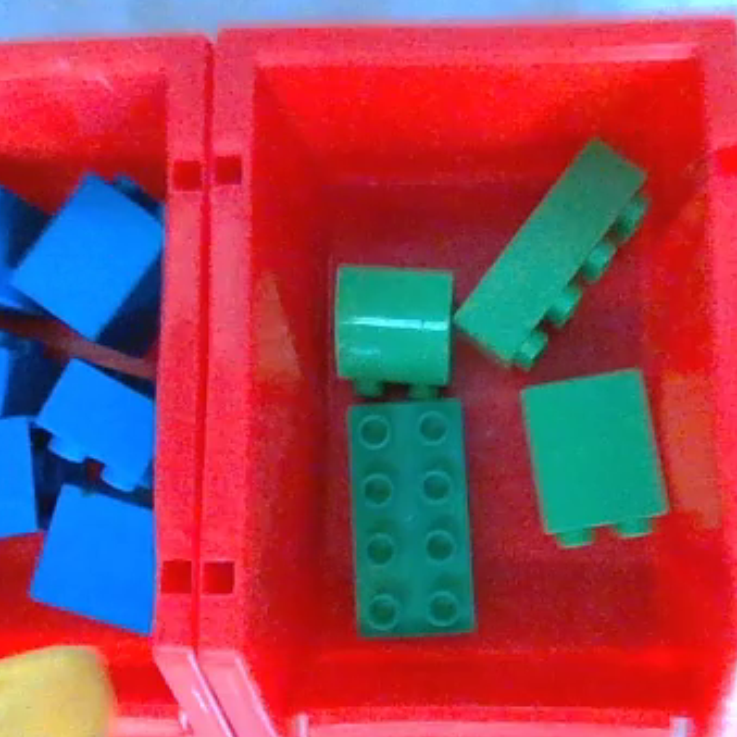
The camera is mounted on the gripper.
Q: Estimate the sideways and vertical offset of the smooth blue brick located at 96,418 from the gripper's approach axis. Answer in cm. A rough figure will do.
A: Left by 9 cm / down by 3 cm
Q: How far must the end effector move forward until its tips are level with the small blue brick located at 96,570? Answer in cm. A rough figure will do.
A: About 11 cm
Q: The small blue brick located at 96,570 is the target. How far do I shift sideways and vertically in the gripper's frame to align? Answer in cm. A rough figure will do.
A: Left by 10 cm / down by 7 cm
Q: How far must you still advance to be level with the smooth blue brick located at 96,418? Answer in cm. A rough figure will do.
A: About 12 cm
